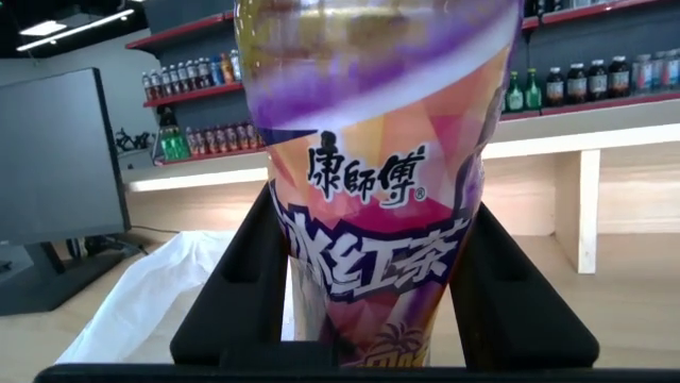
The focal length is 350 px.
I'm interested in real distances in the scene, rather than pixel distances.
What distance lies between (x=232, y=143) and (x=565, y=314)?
2174mm

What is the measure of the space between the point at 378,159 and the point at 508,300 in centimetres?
4.2

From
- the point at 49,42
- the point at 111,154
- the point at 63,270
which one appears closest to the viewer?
the point at 111,154

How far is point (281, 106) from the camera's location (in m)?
0.067

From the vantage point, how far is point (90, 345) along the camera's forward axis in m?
0.387

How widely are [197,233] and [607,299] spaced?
0.517 meters

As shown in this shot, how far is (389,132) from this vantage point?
64 millimetres

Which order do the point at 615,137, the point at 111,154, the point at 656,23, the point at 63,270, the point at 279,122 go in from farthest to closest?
the point at 656,23 → the point at 63,270 → the point at 111,154 → the point at 615,137 → the point at 279,122

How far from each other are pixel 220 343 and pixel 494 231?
0.072 metres

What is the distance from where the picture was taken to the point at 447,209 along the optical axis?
0.076 metres

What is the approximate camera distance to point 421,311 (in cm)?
9.2

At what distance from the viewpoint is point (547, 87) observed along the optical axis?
1.658 meters

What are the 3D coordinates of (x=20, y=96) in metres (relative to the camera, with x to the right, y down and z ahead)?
(-0.552, -0.174, 0.609)

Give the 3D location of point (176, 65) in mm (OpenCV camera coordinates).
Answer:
(-930, -751, 2013)

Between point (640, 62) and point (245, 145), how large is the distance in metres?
1.989

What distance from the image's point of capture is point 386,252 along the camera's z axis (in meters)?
0.079

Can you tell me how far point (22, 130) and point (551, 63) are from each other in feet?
6.892

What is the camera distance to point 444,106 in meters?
0.063

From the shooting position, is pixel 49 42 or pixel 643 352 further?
pixel 49 42

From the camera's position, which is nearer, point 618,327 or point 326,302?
point 326,302

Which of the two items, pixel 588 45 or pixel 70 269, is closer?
pixel 70 269

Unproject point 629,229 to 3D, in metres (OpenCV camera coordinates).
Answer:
(0.414, 0.048, 0.494)

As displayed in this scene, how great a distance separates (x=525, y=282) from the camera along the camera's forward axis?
7.9cm
